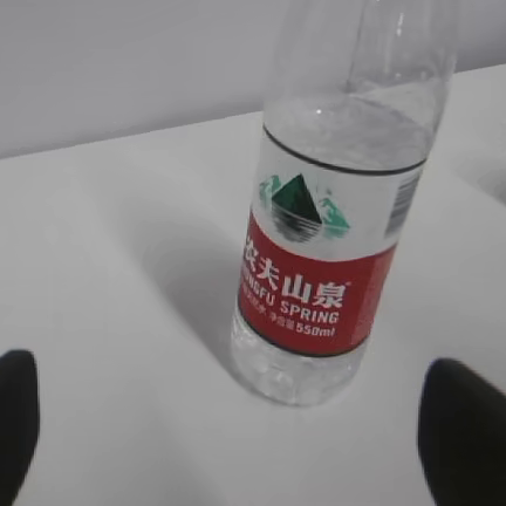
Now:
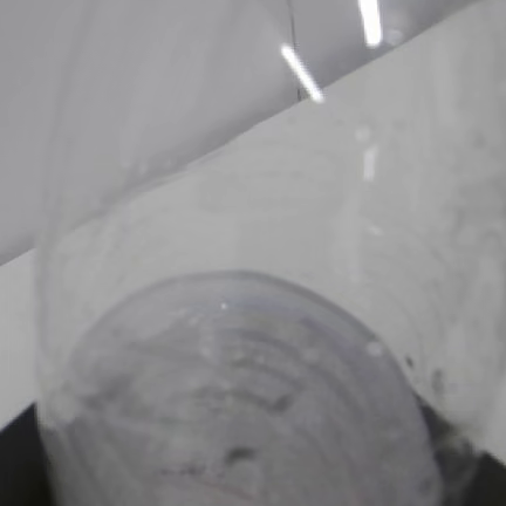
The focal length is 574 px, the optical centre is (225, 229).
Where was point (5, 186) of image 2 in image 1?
[132, 79]
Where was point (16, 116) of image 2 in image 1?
[157, 32]
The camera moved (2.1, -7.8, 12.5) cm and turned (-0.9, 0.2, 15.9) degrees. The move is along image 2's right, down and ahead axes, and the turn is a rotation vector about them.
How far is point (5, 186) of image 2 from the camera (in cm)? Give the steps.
Same point in image 1: (132, 79)
Lens distortion: small
With the camera's turn undone = (132, 79) rotated by (0.9, -0.2, -15.9) degrees = (91, 101)
Parallax in x = 91 - 5 = 86 px
Pixels from centre = 91 - 225 = -134 px
Depth = (focal length * move right - pixels from centre * move ahead) / parallax = (574 * 2.1 - (-134) * 12.5) / 86 = (1205.4 - (-1675)) / 86 = 2880.4 / 86 = 33.5 cm
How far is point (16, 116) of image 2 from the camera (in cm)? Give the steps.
Same point in image 1: (157, 32)
Lens distortion: small
With the camera's turn undone = (157, 32) rotated by (0.9, -0.2, -15.9) degrees = (102, 49)
Parallax in x = 102 - 16 = 86 px
Pixels from centre = 102 - 225 = -123 px
Depth = (focal length * move right - pixels from centre * move ahead) / parallax = (574 * 2.1 - (-123) * 12.5) / 86 = (1205.4 - (-1537.5)) / 86 = 2742.9 / 86 = 31.9 cm
